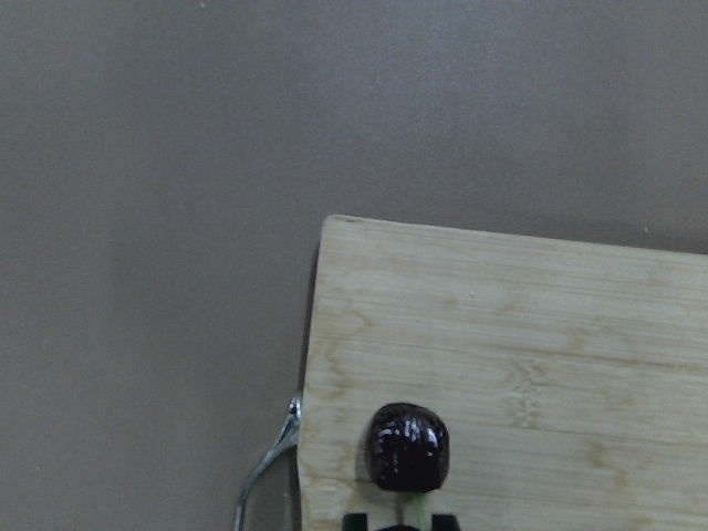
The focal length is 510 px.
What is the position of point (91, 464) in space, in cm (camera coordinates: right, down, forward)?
(-9.4, 7.1, 18.1)

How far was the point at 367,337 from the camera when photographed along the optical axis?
0.553 feet

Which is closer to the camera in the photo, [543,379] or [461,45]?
[543,379]

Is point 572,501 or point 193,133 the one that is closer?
point 572,501

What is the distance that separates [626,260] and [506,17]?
0.335ft

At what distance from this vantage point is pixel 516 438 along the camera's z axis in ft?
0.550

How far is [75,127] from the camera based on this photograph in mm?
188

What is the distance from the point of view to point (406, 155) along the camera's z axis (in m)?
0.191

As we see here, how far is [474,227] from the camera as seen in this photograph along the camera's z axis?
19.0 cm

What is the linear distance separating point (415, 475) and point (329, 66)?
145 mm

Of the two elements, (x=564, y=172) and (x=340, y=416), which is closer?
(x=340, y=416)

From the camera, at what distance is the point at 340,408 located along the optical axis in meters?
0.167

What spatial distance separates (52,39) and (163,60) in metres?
0.042

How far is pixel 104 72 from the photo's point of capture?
0.190m

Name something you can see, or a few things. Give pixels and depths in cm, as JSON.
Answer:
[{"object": "red cherry", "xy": [408, 446], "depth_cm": 15.2}]

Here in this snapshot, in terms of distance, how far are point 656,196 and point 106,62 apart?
0.697 feet

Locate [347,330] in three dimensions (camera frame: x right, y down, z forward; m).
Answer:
(-0.002, 0.022, 0.169)

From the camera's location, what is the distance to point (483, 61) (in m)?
0.194
